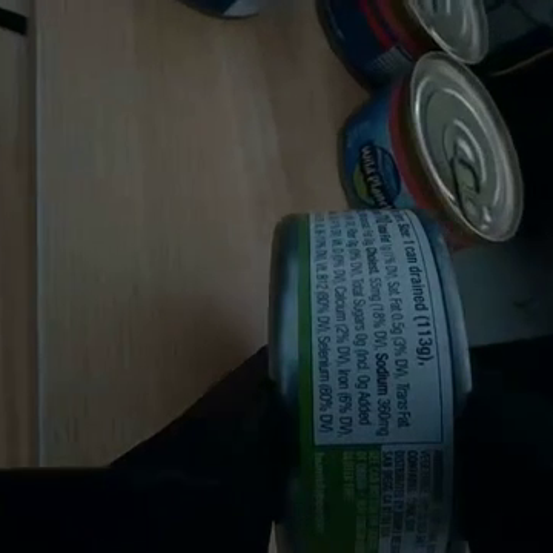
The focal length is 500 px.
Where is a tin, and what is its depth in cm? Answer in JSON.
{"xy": [369, 347], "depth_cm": 8.1}
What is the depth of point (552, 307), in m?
2.325
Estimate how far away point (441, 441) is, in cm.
7.9
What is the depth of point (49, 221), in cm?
13.2
